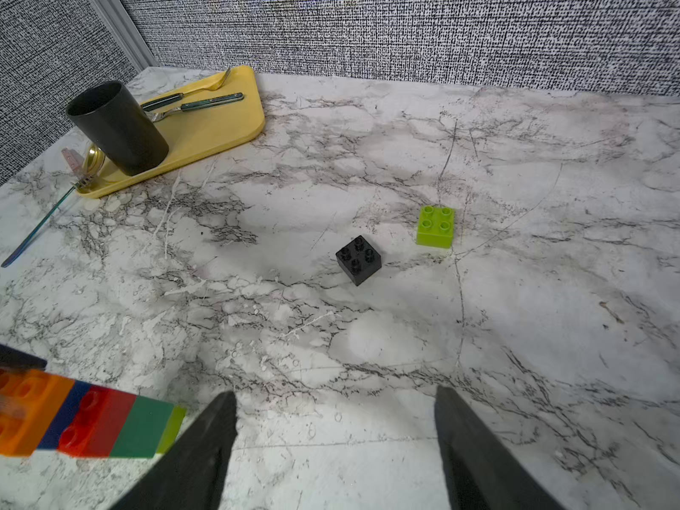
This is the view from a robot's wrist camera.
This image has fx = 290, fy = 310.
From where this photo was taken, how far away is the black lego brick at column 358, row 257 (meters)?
Approximately 0.27 m.
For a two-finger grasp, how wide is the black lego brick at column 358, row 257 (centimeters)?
Approximately 3 cm.
